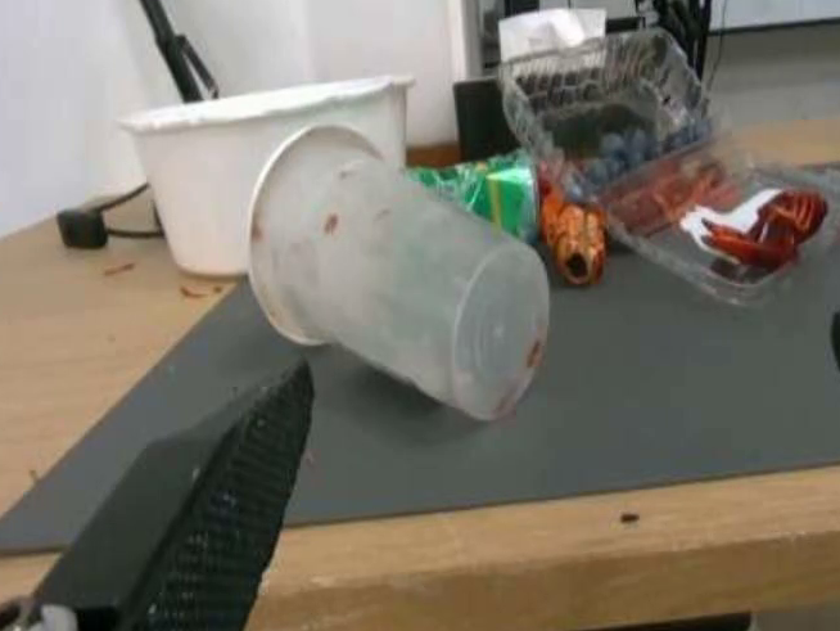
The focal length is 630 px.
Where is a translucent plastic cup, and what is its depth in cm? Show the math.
Location: (373, 266)
Endpoints: (255, 191), (534, 374)
Span in pixels = √((534 − 255)² + (374 − 191)²) = 334 px
Real span ≈ 15.1 cm
Depth = focal length × real span ÷ span in pixels = 630 × 15.1 ÷ 334 = 28.5 cm
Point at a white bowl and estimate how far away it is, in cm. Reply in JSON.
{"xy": [206, 151], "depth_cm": 42.1}
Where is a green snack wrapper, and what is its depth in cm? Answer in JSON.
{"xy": [497, 189], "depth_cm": 40.8}
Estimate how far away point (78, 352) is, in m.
0.379
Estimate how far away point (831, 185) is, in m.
0.459
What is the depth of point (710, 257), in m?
0.374
